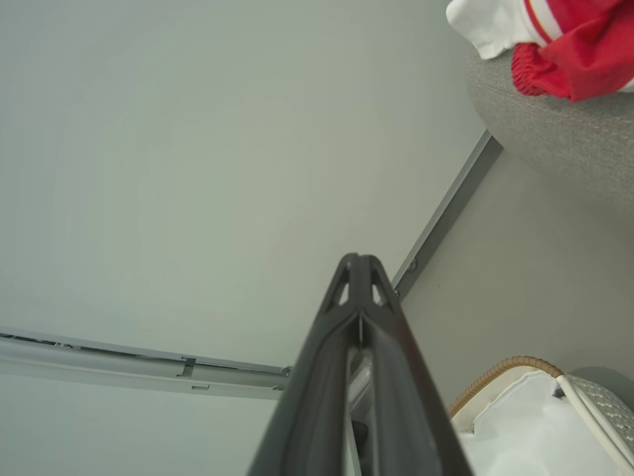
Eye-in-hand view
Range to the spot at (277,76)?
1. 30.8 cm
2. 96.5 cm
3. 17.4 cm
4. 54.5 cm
4.
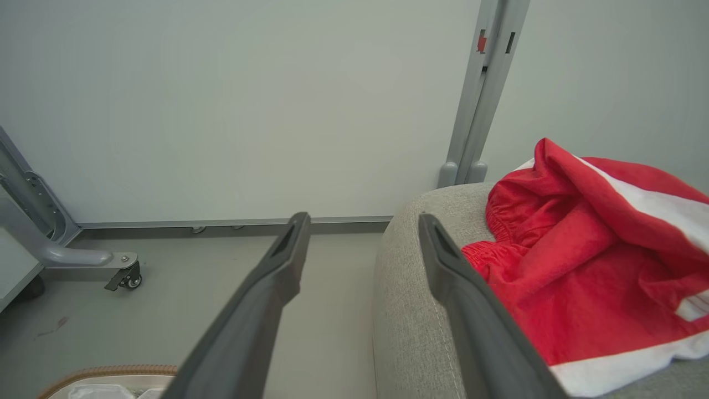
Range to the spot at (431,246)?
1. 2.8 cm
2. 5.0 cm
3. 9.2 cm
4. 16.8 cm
3.
